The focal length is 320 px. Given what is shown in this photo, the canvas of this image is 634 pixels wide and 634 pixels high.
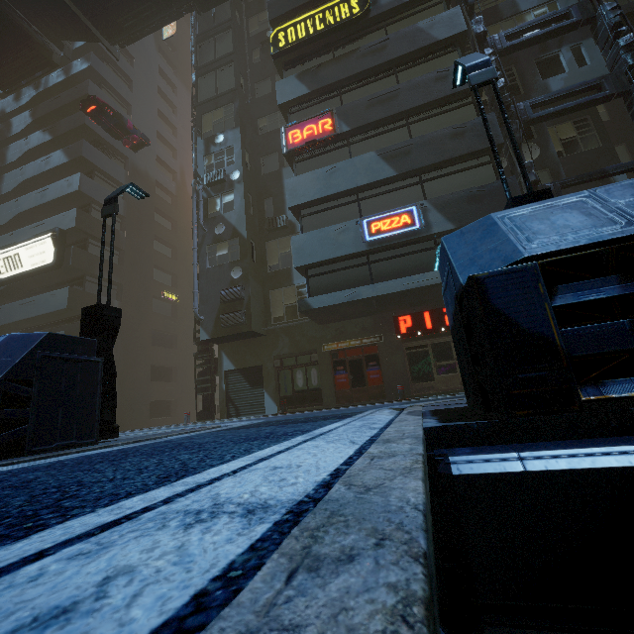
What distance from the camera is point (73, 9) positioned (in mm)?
19953

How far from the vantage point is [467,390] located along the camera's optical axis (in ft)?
13.2

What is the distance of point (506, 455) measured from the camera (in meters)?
2.04

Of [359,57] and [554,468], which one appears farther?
[359,57]

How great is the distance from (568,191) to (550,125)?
16.3 ft

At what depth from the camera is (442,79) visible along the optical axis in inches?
533

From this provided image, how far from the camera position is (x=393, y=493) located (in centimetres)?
85

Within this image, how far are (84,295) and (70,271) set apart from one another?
2.10 metres

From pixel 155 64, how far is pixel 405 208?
37944 millimetres

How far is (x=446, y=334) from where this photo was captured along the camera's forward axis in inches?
559

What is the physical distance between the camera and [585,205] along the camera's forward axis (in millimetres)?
2941

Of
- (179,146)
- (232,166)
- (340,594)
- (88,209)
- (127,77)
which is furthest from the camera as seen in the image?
(179,146)

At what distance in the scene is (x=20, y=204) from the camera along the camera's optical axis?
2478 cm

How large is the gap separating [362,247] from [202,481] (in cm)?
1237

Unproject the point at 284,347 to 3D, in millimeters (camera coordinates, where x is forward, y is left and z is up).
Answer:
(16359, 1661, -1559)

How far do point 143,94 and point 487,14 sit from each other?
101 feet

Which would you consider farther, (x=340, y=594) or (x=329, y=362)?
(x=329, y=362)

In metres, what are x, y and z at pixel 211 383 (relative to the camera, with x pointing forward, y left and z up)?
(17.38, 5.78, -3.67)

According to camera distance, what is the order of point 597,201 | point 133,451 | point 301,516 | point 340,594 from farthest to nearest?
point 133,451, point 597,201, point 301,516, point 340,594

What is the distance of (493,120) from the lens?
12461 mm

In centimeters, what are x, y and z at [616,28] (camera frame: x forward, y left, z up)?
(1298, -1227, 1182)

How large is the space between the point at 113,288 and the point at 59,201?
7.46m
